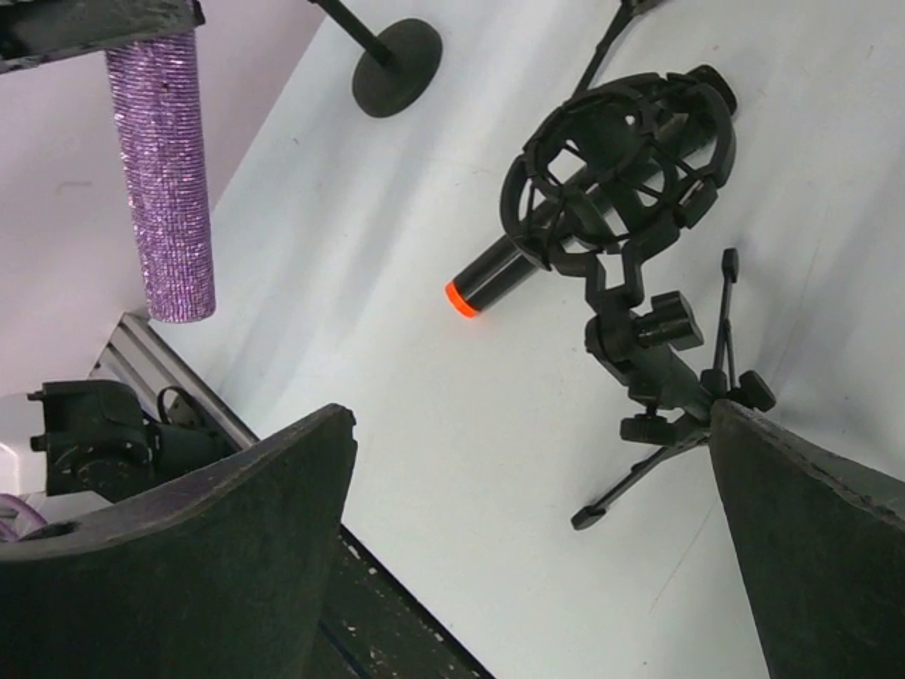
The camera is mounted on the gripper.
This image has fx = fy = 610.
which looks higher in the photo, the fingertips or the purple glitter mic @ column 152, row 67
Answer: the purple glitter mic @ column 152, row 67
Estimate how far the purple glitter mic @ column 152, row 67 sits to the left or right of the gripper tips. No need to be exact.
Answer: 185 millimetres to the left
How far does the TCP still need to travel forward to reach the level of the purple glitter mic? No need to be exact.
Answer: 206 millimetres
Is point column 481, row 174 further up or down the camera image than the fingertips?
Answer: up
